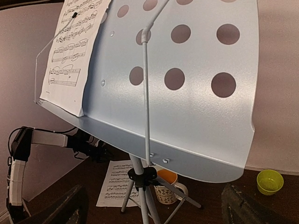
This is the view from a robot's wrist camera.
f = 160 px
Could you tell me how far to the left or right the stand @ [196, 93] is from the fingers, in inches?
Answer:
Right 1.3 in.
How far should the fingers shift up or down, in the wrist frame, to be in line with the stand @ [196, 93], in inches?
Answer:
Up 2.0 in.
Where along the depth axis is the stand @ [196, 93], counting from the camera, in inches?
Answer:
Approx. 4.9 in.
